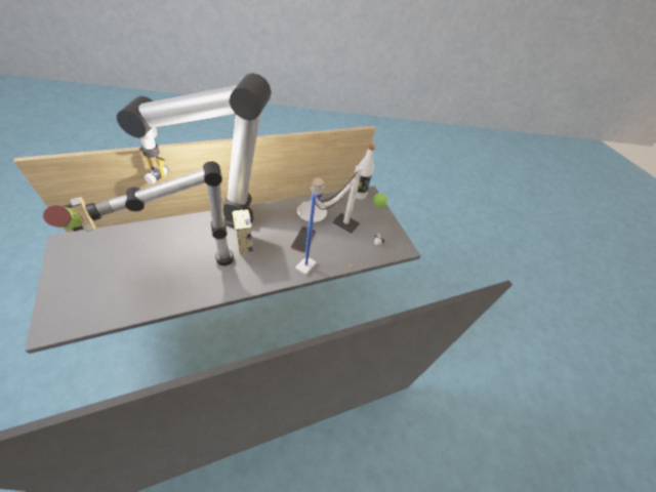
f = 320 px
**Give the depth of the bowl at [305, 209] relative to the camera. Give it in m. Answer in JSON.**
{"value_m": 1.61}

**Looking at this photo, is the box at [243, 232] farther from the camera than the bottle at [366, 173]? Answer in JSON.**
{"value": false}

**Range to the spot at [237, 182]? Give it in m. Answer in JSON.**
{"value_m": 1.31}

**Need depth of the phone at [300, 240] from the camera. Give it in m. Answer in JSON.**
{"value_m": 1.48}

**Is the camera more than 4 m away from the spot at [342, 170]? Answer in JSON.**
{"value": false}

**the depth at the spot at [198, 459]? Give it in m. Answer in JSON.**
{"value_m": 1.43}

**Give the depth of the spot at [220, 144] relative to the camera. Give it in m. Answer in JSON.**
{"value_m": 1.47}

